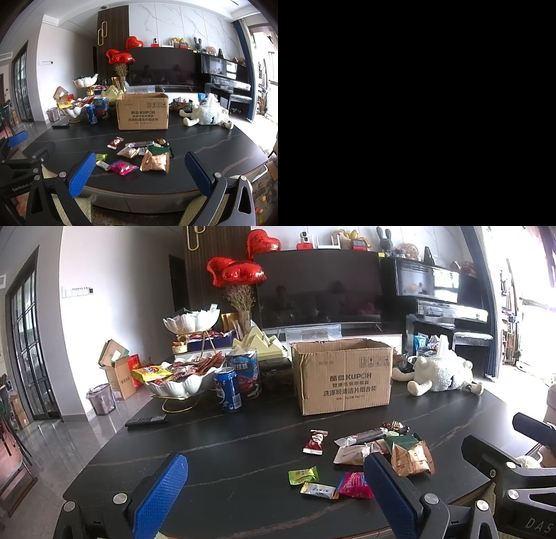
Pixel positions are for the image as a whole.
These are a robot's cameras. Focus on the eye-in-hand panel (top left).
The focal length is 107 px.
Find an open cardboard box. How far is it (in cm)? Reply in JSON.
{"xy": [142, 112], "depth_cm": 46.7}
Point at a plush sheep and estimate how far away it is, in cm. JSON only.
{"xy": [208, 115], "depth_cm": 49.1}
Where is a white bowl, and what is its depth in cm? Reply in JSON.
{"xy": [74, 110], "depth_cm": 54.7}
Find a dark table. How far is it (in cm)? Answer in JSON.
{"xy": [217, 147], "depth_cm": 34.3}
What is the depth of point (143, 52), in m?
1.593
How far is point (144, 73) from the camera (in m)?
1.769
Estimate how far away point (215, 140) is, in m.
0.385
